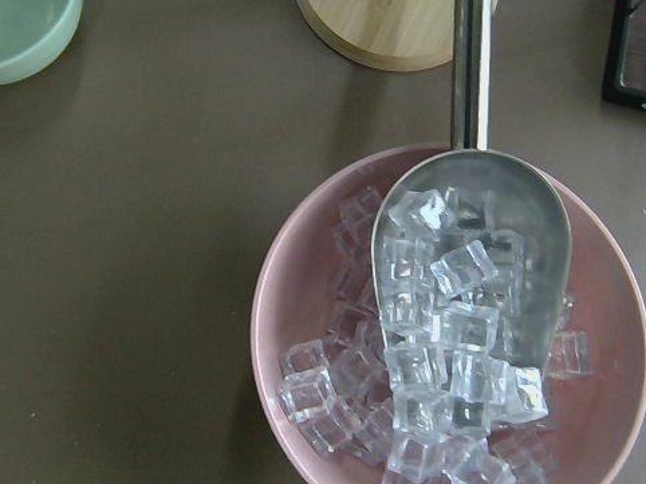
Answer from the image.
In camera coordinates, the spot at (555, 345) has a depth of 14 inches.
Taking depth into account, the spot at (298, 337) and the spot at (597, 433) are 7 inches apart.
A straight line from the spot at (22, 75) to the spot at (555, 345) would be 14 inches long.
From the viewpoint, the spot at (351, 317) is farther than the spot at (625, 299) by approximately 2 inches.
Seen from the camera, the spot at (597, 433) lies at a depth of 13 inches.
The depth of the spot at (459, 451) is 12 inches.
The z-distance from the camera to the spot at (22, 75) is 15 inches.
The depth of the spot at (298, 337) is 14 inches.
